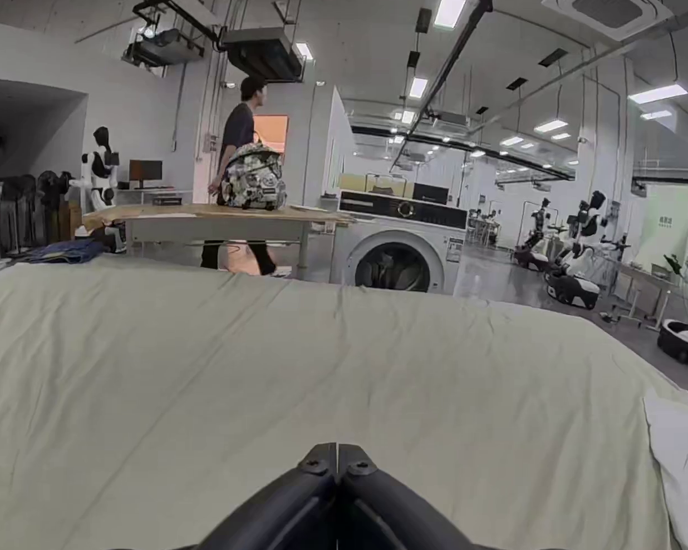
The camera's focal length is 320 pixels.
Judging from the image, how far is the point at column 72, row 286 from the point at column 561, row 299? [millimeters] 4604mm
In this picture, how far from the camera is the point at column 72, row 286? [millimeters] 600mm
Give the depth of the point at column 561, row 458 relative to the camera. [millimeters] 287mm
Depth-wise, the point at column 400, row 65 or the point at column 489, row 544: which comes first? the point at column 489, row 544
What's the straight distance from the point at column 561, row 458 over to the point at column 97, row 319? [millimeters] 787mm
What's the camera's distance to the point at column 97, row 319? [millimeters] 483mm
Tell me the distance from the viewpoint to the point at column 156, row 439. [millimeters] 267mm
